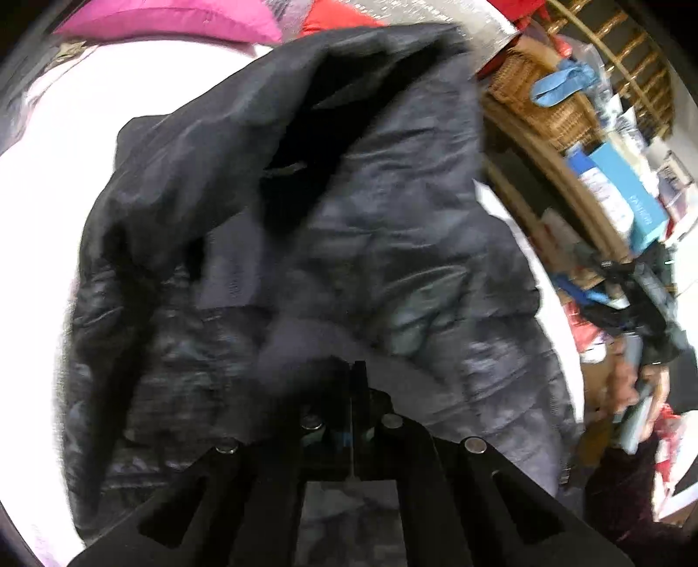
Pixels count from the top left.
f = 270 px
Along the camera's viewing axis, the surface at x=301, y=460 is 0.061m out.
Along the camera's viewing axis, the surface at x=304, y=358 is 0.137m out.
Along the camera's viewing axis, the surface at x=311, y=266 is 0.161m out.
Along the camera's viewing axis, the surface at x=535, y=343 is 0.269m out.
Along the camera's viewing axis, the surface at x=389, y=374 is 0.162m out.
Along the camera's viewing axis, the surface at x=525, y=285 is 0.310m out.
